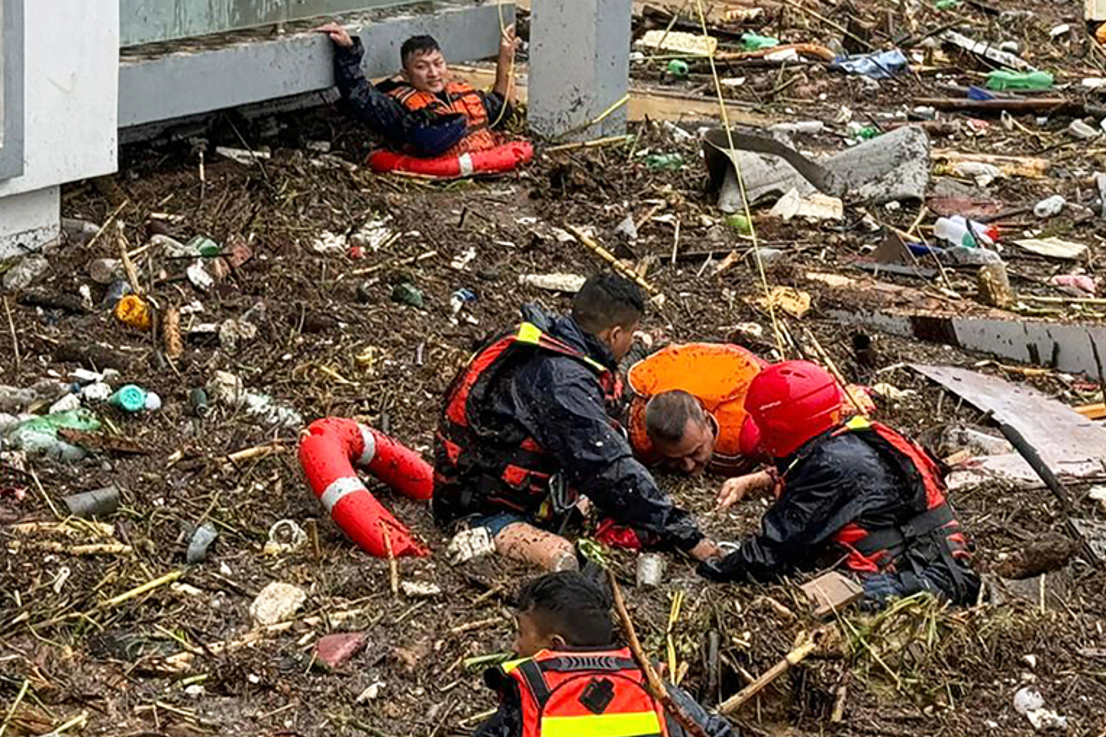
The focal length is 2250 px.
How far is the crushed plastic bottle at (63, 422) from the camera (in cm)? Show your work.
Edge pixels: (15, 430), (100, 423)
Real span ≈ 32.0 cm
Span in pixels = √((100 − 15)² + (430 − 423)²) = 85 px
Distance from the camera = focal length × real span / span in pixels = 2250 × 32.0 / 85 = 847.1 cm
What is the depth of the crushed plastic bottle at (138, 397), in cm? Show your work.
Edge pixels: (113, 392), (158, 409)
Real span ≈ 18.6 cm
Span in pixels = √((158 − 113)² + (409 − 392)²) = 48 px
Distance from the camera = focal length × real span / span in pixels = 2250 × 18.6 / 48 = 871.9 cm
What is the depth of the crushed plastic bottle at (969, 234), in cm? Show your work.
Edge pixels: (934, 223), (995, 243)
Real span ≈ 34.7 cm
Span in pixels = √((995 − 934)² + (243 − 223)²) = 64 px
Distance from the camera = focal length × real span / span in pixels = 2250 × 34.7 / 64 = 1219.9 cm
